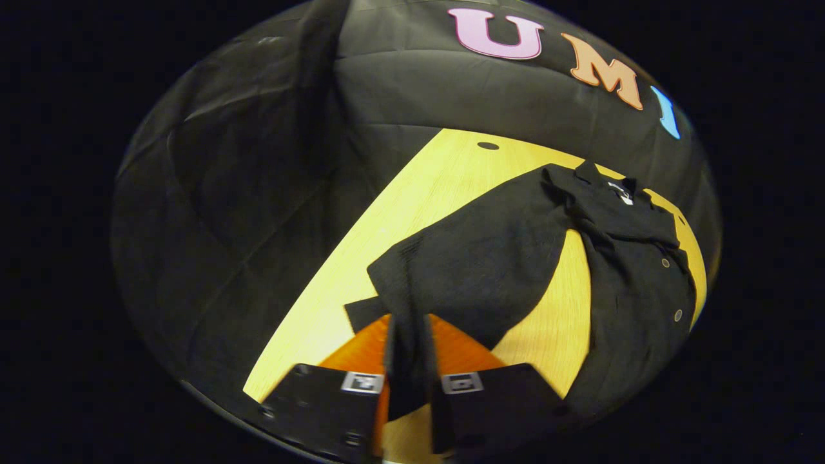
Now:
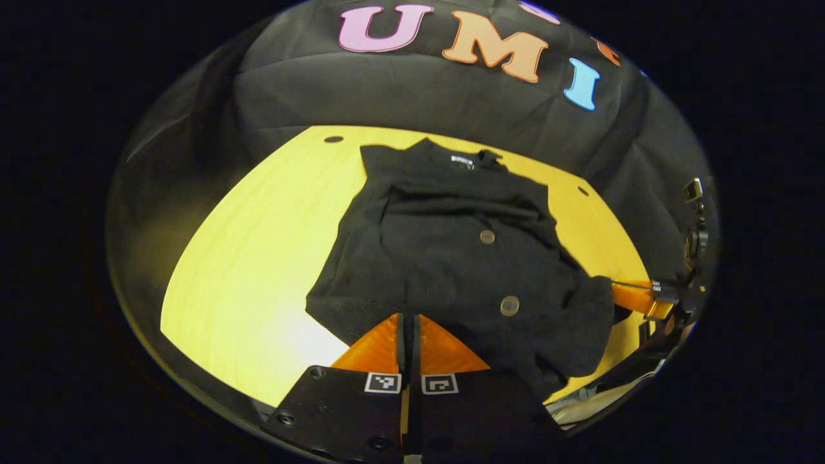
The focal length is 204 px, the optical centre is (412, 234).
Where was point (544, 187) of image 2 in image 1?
[672, 217]
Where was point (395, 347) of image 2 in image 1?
on the gripper
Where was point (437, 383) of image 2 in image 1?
on the gripper
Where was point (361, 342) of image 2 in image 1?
on the gripper
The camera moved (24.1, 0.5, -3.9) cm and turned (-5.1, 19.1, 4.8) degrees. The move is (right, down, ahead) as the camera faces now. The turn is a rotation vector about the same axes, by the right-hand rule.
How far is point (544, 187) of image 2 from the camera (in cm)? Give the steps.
Match in image 1: (672, 217)
Lens distortion: too large to triangulate
Depth by eye ≈ 34.8 cm
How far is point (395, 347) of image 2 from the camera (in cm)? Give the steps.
Match in image 1: it moves with the camera, so can't triangulate
Depth by eye ≈ 9.2 cm
